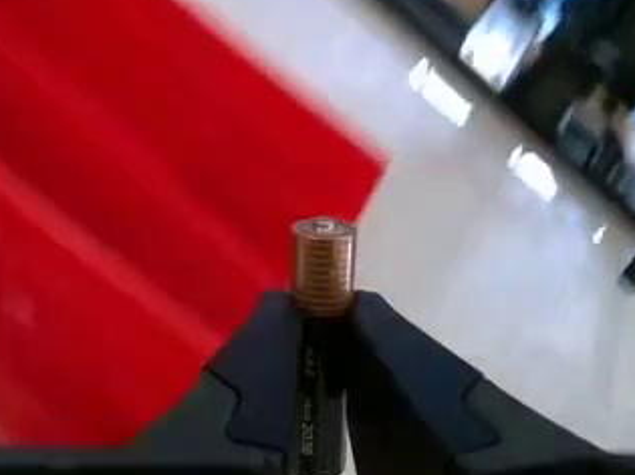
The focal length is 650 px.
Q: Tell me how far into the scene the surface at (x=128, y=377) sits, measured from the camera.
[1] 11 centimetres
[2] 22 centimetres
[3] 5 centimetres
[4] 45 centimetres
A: [2] 22 centimetres
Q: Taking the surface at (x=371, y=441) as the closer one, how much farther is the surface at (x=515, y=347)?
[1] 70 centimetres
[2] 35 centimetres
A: [2] 35 centimetres
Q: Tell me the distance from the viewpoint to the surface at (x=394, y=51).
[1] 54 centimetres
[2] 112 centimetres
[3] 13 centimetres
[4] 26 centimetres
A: [1] 54 centimetres
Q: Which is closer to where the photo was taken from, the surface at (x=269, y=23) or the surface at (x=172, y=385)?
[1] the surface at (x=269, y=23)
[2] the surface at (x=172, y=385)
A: [2] the surface at (x=172, y=385)
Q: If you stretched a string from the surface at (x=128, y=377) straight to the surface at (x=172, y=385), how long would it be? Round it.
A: 2 centimetres.
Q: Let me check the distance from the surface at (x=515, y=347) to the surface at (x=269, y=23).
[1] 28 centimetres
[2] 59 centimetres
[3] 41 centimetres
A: [1] 28 centimetres
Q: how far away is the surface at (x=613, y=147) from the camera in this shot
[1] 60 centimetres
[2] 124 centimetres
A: [1] 60 centimetres
